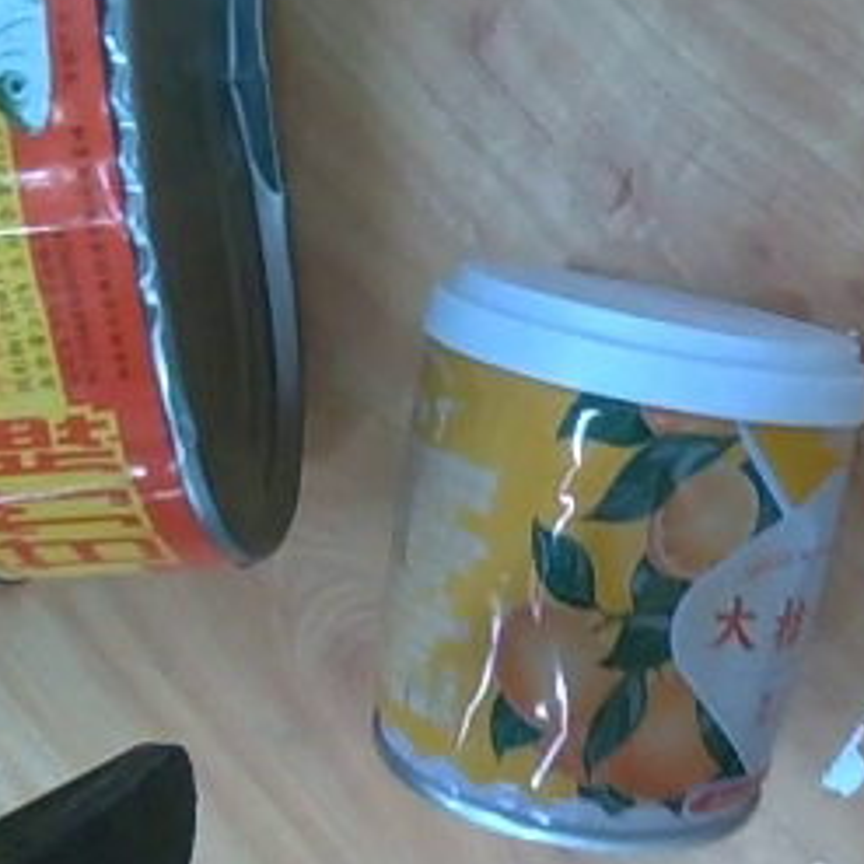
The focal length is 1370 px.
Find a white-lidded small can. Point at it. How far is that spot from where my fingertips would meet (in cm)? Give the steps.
Where the fingertips would meet: at (567, 785), depth ≈ 14.9 cm
White-lidded small can: at (606, 564), depth ≈ 18.2 cm
Ahead = object depth − fingertip depth = 18.2 − 14.9 = 3.3 cm
Right of the fingertips ≈ 0.4 cm
Down from the fingertips ≈ -2.5 cm
Straight-line distance = √(ahead² + right² + down²) = √(3.3² + 0.4² + (-2.5)²) = 4.2 cm
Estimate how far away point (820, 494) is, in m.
0.191
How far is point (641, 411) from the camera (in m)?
0.175
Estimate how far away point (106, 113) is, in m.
0.176
